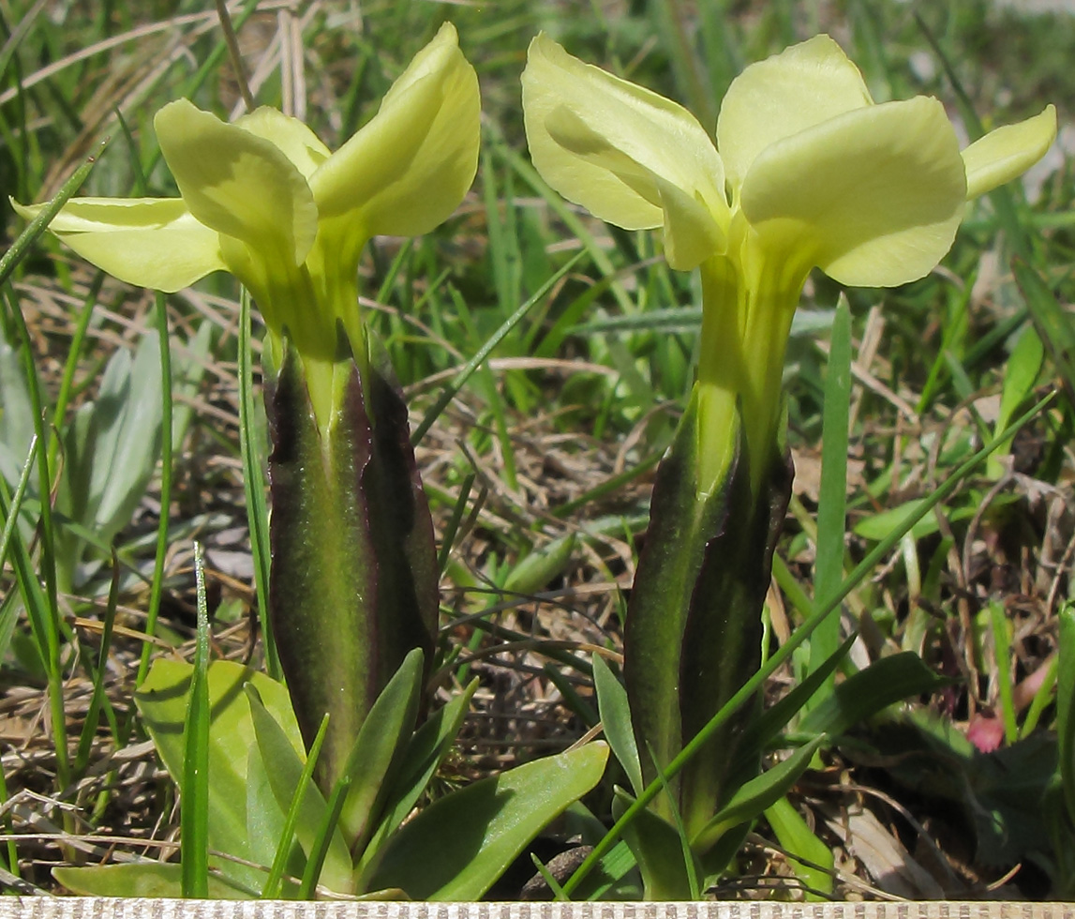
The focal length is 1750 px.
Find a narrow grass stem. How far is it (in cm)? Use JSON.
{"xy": [165, 482], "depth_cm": 13.4}
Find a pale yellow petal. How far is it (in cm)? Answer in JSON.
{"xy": [862, 192], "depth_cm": 9.8}
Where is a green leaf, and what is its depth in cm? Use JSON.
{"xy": [831, 489], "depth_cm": 13.4}
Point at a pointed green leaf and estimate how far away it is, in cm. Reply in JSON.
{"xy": [484, 828], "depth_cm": 11.3}
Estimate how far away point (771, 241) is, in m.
0.102
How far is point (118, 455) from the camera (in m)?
0.161
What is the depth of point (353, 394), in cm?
10.6
